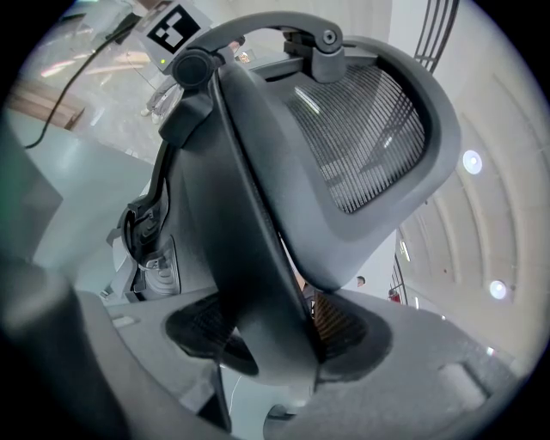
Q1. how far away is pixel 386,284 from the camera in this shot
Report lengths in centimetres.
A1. 251.6 centimetres

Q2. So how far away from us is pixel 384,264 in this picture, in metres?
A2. 2.598 metres

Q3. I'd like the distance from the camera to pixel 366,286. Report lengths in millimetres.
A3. 2626 millimetres

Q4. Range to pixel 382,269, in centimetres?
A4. 259.1 centimetres

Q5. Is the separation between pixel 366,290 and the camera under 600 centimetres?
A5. yep

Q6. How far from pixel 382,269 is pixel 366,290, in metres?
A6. 0.662 metres

